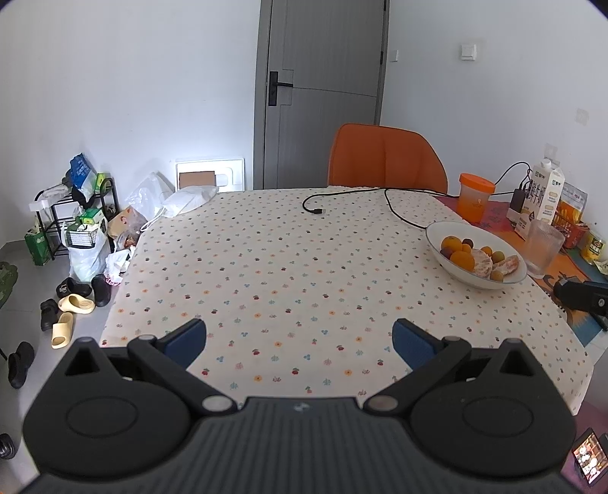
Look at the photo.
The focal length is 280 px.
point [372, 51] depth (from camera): 155.7 centimeters
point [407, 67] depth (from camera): 139.4 centimeters
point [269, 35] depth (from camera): 137.4 centimeters
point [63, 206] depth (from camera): 143.8 centimeters
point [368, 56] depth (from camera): 157.3 centimeters
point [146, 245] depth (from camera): 44.0 centimeters
